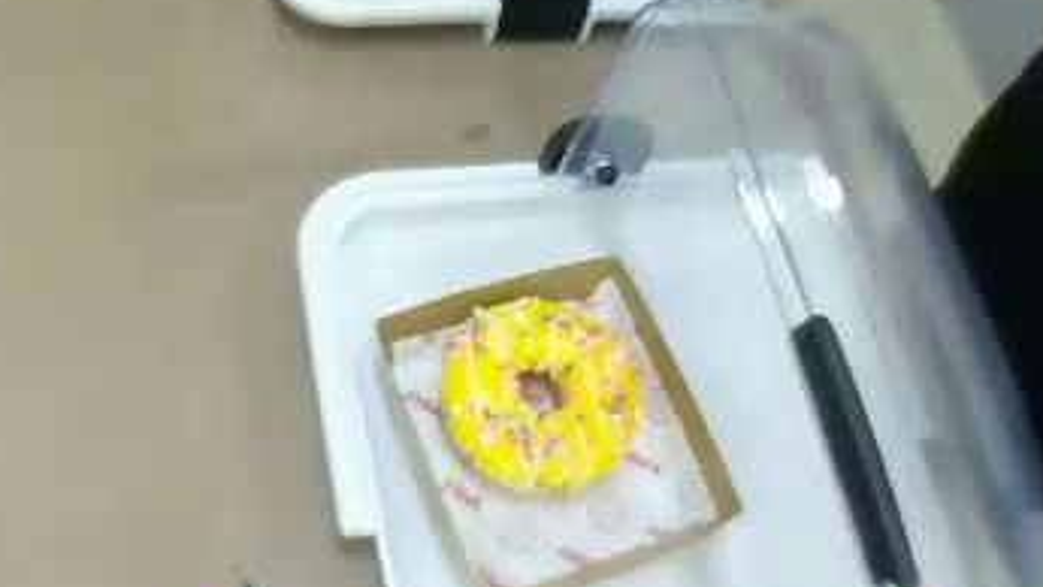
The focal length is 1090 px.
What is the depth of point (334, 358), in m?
0.489
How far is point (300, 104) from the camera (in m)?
0.580
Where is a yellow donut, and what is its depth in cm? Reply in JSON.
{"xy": [542, 382], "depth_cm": 50.4}
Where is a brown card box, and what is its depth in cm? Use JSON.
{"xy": [569, 279], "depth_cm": 53.2}
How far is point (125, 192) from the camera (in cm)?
53.2
